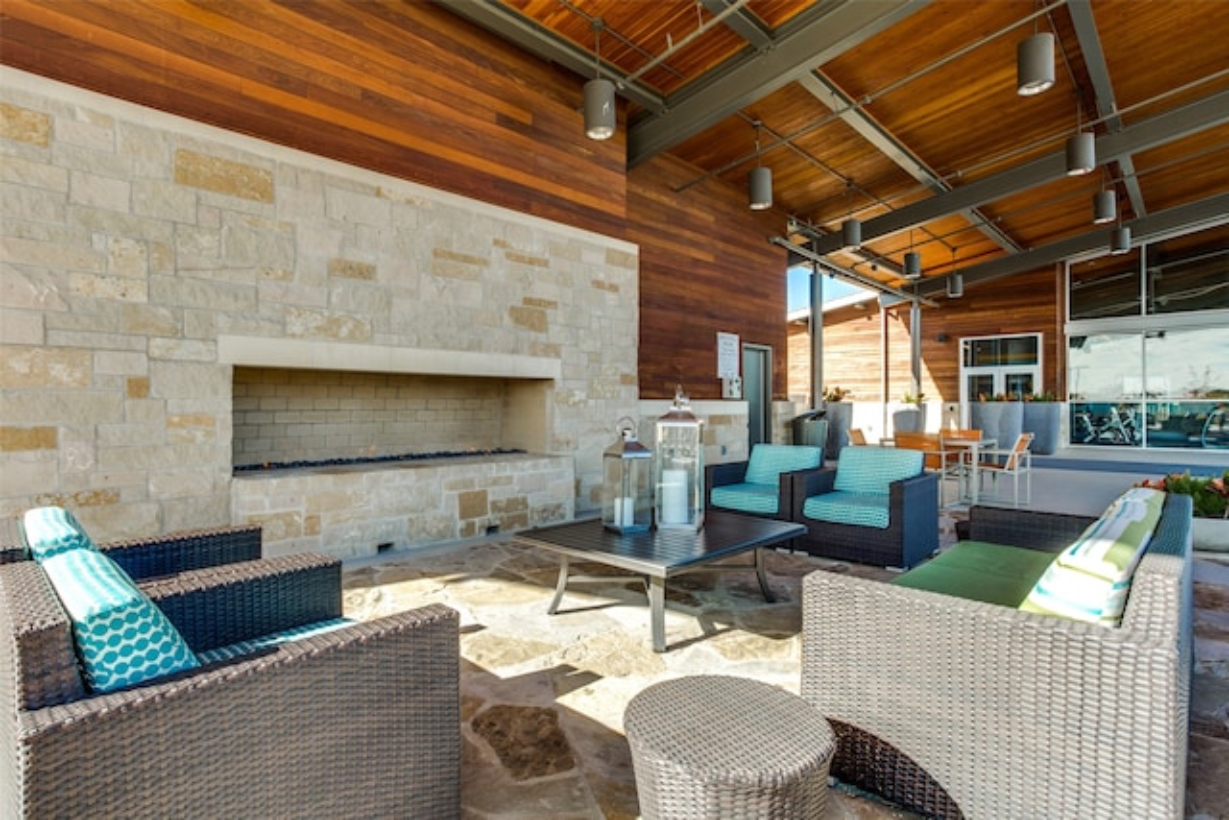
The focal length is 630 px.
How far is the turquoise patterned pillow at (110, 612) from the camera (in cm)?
121.2
